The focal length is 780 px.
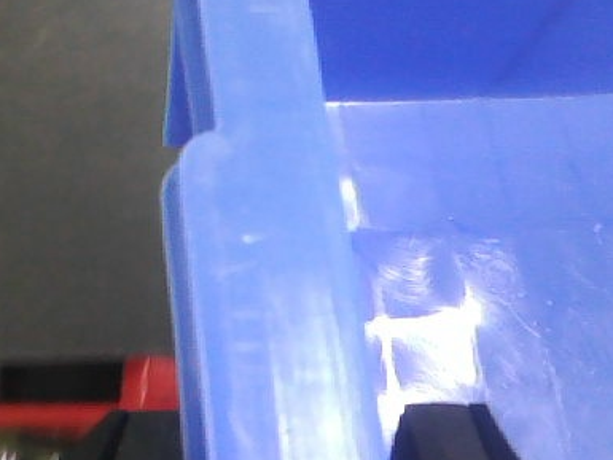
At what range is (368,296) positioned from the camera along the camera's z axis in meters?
0.293

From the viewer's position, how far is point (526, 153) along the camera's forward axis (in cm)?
32.5

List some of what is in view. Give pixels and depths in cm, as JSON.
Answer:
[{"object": "dark belt", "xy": [48, 118], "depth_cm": 57.3}, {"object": "blue bin", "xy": [269, 277], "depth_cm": 9.4}]

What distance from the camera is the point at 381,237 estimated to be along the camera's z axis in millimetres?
304

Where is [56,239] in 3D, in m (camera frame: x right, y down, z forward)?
(-0.166, 0.007, 0.519)

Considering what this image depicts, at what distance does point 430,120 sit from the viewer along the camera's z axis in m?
0.322

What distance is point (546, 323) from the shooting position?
0.989ft

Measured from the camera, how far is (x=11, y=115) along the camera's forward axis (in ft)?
1.878

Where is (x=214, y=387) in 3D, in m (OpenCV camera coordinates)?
(-0.010, 0.018, 0.087)

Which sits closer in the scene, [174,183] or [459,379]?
[174,183]

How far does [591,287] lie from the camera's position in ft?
1.017

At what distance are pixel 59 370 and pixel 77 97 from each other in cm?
21.4

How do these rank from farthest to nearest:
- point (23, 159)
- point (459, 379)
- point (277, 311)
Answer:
point (23, 159)
point (459, 379)
point (277, 311)

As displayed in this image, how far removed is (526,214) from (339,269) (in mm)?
235

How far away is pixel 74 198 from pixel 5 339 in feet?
0.360

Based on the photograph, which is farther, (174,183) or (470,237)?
(470,237)

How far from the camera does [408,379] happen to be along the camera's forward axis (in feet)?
0.935
